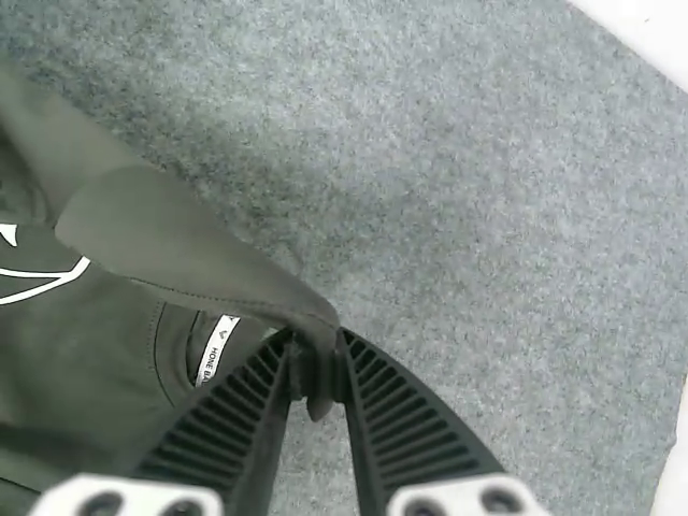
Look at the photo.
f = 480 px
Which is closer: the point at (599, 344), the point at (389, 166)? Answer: The point at (389, 166).
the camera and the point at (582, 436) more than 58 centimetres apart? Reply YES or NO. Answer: NO.
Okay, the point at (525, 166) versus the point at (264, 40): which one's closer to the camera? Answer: The point at (264, 40).
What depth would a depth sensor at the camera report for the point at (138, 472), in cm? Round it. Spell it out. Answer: Eight centimetres.
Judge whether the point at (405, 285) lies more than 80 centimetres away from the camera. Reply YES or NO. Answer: NO.
